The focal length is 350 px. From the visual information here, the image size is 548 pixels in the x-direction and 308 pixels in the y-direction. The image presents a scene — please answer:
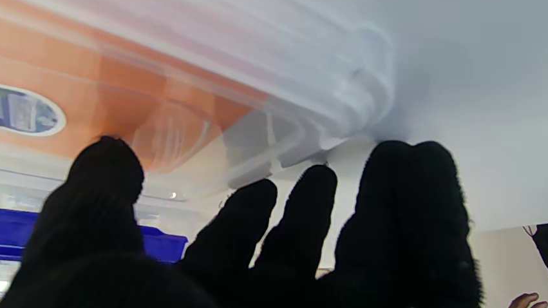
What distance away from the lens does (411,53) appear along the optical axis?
0.10 metres

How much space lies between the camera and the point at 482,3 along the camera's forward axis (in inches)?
3.20

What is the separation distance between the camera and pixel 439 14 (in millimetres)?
83

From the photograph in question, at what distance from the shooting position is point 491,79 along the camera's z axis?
10.6 cm

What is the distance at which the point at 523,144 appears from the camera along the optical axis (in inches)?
5.68

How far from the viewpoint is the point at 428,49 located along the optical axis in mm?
94

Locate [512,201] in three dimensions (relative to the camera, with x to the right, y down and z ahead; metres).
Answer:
(0.130, 0.026, 0.209)

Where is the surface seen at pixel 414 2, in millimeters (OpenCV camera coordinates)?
(30, -33, 80)

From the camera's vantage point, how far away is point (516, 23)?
3.44 inches

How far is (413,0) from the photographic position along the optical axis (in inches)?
3.12

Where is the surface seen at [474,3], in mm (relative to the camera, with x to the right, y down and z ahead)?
(43, -33, 81)

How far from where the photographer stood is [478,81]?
4.21 inches
